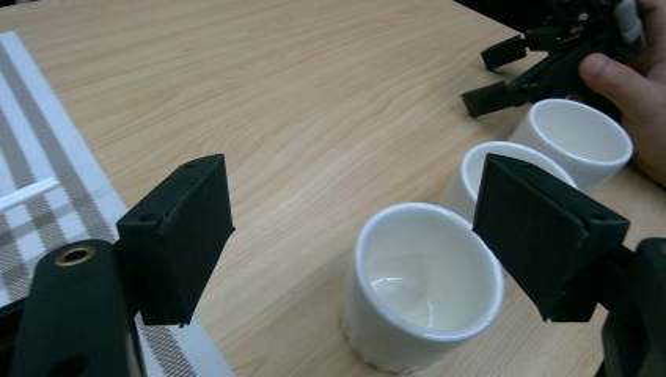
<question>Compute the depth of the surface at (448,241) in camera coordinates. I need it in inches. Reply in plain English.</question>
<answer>Approximately 6.7 inches.</answer>
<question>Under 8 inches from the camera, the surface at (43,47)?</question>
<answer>no</answer>
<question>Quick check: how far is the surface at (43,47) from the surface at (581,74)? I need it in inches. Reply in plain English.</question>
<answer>19.0 inches or so.</answer>
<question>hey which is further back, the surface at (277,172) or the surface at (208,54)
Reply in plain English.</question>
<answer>I'd go with the surface at (208,54).</answer>
